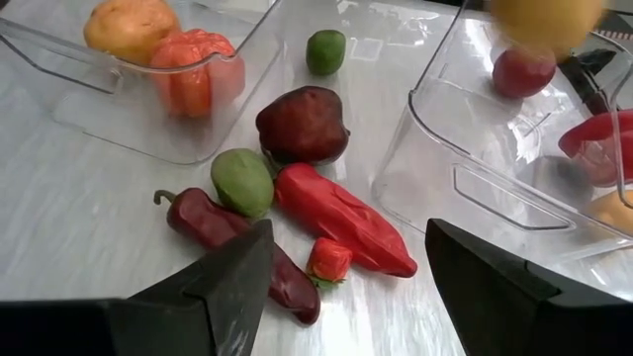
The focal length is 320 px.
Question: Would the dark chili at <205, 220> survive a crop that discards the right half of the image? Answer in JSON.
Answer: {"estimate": "yes"}

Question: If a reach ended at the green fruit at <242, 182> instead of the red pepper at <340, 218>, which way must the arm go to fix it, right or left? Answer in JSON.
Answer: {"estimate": "right"}

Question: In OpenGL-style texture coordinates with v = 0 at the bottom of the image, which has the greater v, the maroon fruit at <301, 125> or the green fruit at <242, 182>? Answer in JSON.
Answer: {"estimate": "the maroon fruit"}

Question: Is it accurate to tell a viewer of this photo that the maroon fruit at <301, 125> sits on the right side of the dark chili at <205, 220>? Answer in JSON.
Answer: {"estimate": "yes"}

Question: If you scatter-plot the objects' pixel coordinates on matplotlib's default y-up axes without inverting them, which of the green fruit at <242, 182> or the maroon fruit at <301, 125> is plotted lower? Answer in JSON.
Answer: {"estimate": "the maroon fruit"}

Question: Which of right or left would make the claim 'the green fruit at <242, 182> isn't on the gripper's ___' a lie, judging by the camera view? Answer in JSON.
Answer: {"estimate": "left"}

